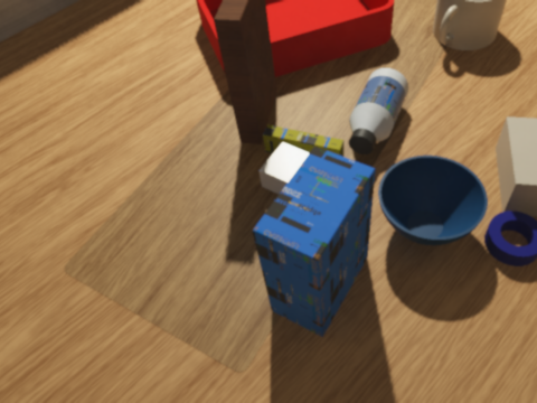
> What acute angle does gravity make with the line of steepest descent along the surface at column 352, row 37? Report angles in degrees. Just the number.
0
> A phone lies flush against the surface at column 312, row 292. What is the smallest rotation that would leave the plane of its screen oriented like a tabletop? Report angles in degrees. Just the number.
90
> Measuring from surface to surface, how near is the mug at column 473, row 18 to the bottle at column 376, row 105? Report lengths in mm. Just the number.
107
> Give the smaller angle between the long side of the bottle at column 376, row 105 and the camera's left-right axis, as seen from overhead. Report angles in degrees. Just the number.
65
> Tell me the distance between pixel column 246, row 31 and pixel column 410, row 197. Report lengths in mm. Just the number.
246
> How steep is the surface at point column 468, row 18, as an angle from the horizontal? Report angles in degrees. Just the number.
89
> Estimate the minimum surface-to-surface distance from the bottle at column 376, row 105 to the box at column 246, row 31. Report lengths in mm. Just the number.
106
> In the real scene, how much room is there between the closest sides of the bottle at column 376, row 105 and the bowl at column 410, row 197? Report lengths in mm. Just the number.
55
